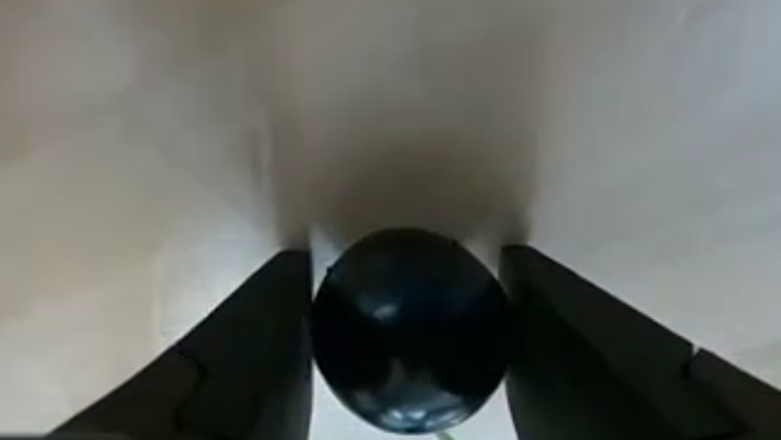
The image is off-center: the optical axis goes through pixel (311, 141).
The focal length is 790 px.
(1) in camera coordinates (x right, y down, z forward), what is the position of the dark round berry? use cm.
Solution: 1.2, 2.2, 9.2
